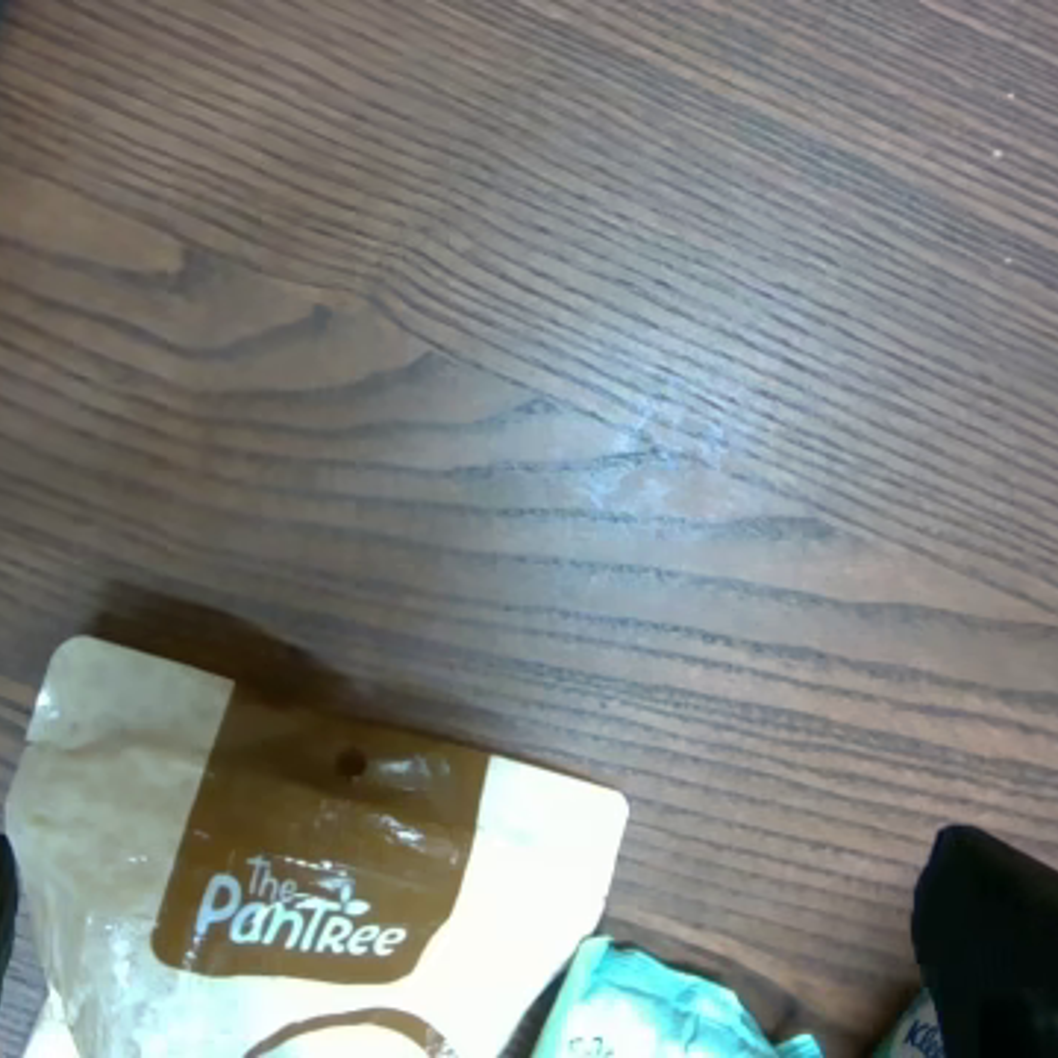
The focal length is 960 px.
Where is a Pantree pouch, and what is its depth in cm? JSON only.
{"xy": [315, 880], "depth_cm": 22.8}
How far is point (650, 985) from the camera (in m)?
0.258
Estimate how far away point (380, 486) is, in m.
0.252
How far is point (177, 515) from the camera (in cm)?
24.9
